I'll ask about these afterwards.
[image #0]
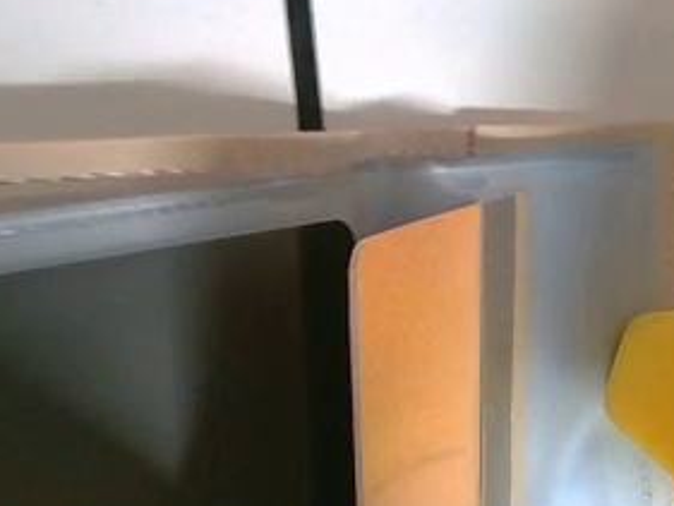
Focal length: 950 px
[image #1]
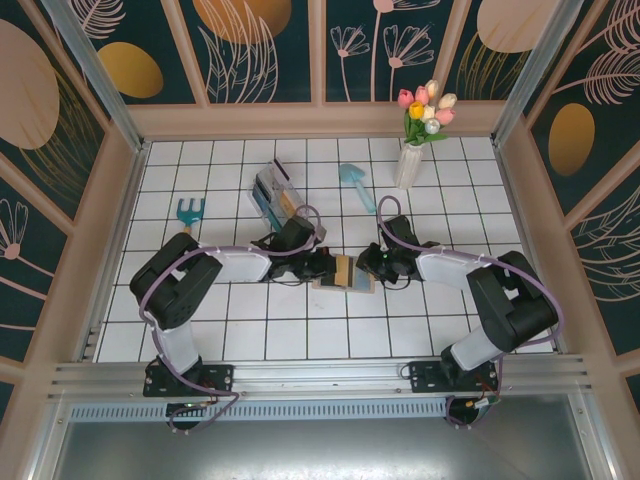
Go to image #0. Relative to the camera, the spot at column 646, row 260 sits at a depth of 157 millimetres.
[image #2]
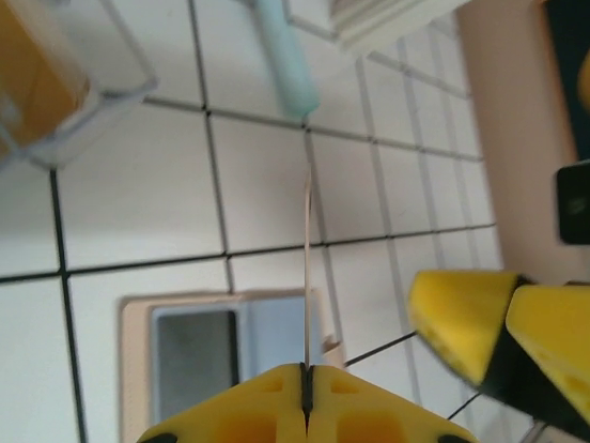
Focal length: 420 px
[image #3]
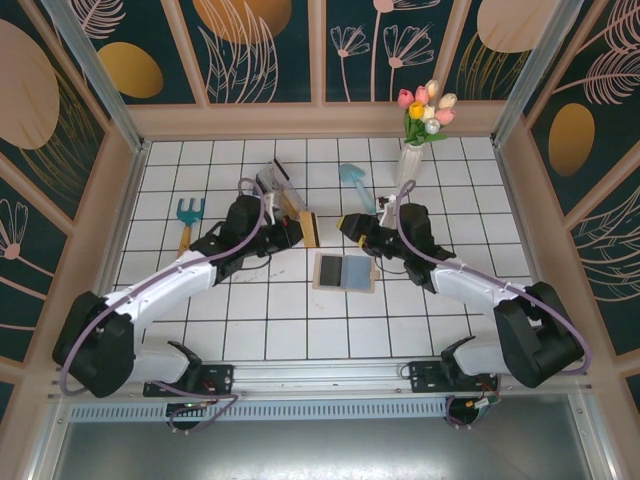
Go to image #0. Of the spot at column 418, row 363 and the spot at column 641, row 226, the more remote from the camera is the spot at column 641, row 226.
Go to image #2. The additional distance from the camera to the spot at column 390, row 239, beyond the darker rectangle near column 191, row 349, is 182 millimetres.
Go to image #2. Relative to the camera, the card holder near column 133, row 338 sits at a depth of 224 millimetres.
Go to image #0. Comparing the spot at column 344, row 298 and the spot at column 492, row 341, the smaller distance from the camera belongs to the spot at column 344, row 298.
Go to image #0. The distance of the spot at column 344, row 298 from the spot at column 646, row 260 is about 70 millimetres.
